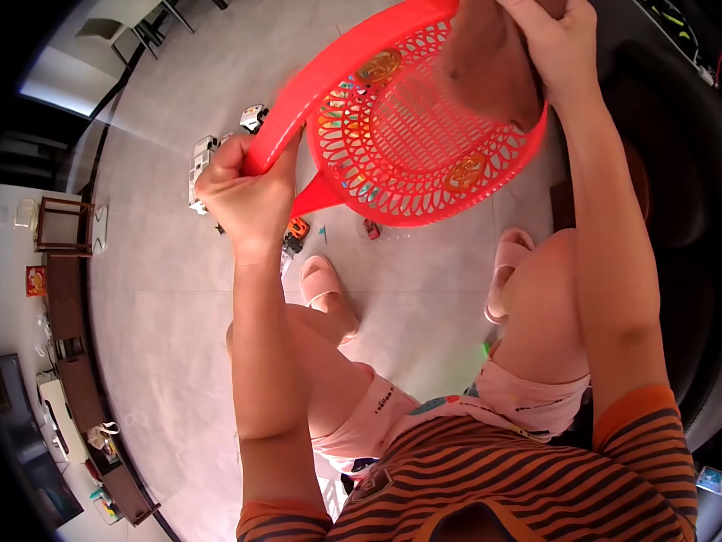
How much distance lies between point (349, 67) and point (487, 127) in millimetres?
374

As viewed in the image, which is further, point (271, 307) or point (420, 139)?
point (420, 139)

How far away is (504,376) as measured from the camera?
322mm

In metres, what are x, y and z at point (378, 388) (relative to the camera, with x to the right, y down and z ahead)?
(0.023, 0.176, 0.395)

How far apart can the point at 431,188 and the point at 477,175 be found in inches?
3.96

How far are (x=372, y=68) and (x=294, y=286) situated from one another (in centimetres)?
58.5

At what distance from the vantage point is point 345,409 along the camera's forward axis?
13.35 inches

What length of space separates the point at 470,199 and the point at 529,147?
12.7 centimetres

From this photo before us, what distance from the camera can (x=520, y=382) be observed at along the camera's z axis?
293mm

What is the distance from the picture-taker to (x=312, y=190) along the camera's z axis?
0.50 metres

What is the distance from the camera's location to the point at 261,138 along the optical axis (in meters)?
0.17

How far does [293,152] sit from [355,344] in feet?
2.02

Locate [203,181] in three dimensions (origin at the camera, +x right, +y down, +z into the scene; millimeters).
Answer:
(-114, -63, 167)

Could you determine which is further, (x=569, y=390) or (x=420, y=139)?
(x=420, y=139)

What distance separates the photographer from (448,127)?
1.420 feet

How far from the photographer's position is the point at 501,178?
34.3 cm

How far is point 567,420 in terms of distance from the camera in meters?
0.27

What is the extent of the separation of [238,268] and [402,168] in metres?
0.41

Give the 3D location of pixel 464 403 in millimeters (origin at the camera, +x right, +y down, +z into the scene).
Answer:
(139, 185, 336)

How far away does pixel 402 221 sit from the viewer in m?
0.47
